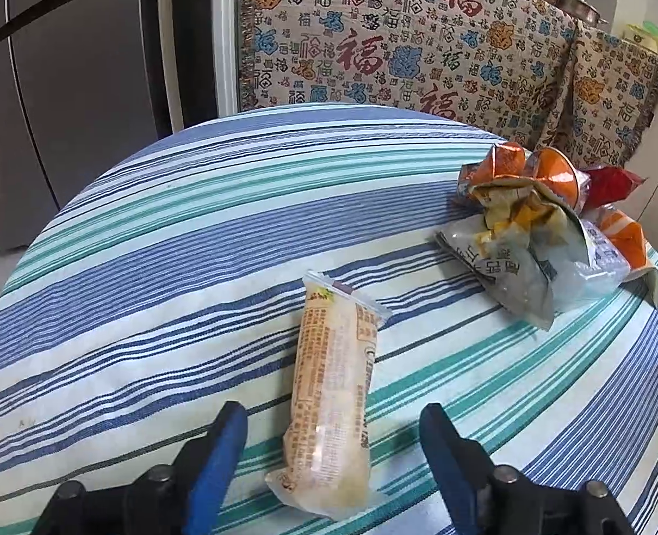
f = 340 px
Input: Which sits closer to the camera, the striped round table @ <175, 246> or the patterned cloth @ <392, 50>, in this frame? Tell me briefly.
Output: Going with the striped round table.
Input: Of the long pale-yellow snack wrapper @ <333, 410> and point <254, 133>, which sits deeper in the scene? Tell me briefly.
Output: Probably point <254, 133>.
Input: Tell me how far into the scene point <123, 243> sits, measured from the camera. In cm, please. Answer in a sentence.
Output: Point <123, 243> sits about 18.7 centimeters away.
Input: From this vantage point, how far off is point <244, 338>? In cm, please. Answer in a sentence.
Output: It's roughly 14.2 centimeters from the lens.
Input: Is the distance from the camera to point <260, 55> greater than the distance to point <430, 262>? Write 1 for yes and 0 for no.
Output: 1
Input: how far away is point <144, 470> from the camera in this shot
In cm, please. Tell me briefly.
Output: Somewhere near 9.4 centimeters.
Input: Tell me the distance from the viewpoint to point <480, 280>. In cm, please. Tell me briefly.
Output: 17.5 centimeters from the camera.
